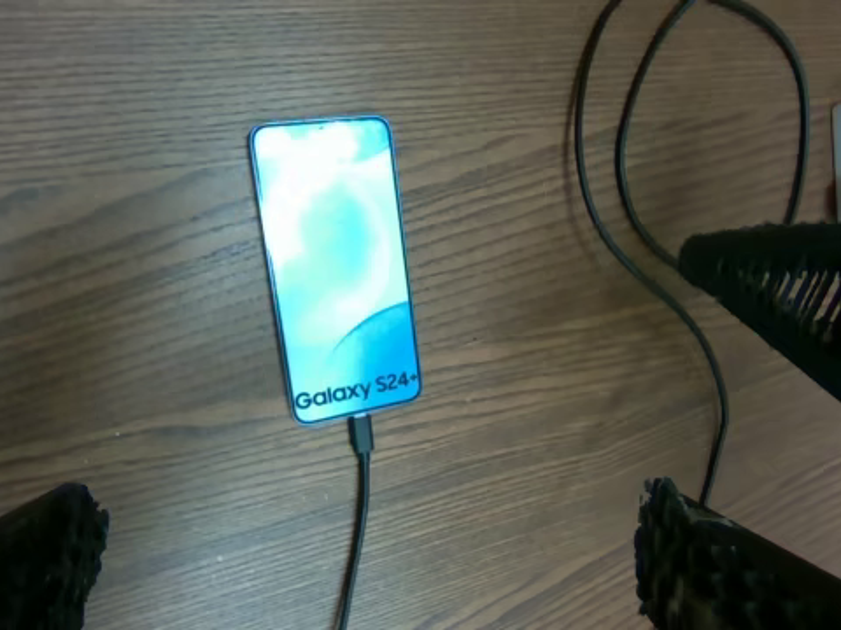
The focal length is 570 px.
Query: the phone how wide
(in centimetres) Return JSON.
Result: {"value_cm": 7.3}
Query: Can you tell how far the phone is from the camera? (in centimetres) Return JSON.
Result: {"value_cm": 29.8}
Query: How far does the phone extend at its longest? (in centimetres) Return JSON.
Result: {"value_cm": 15.8}
